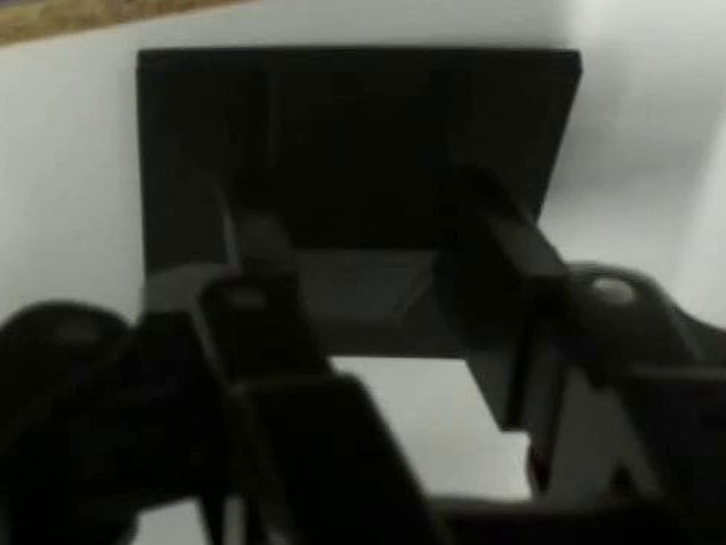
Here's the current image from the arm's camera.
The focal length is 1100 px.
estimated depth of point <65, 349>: 11.4 cm
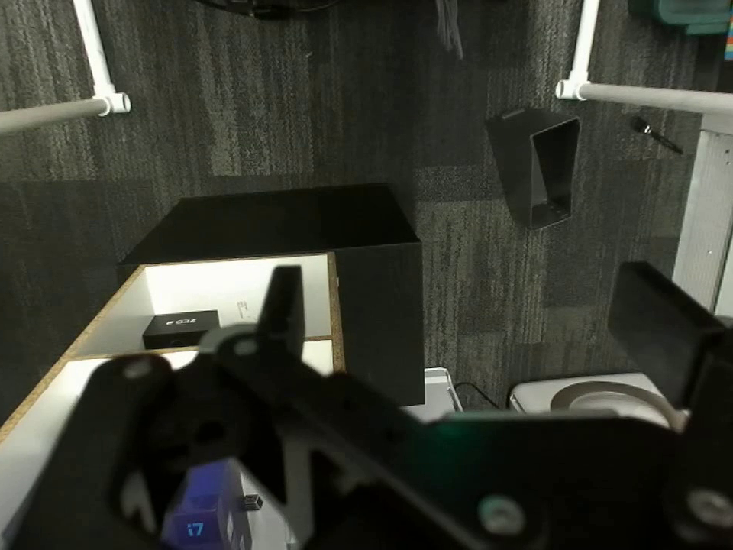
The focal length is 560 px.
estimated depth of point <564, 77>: 130.1 cm
